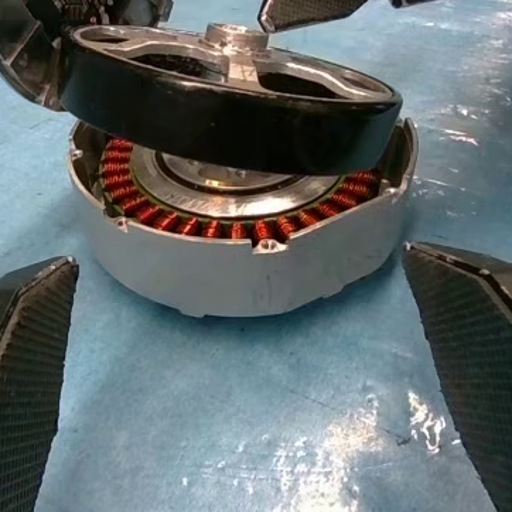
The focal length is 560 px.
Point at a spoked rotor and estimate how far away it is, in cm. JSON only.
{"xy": [229, 96], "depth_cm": 10.3}
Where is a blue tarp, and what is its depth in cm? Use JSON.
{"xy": [470, 119], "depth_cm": 20.9}
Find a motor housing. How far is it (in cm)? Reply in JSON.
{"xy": [243, 252], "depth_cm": 11.5}
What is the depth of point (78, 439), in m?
0.117
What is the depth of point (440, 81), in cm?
23.5
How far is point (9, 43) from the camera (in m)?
0.126
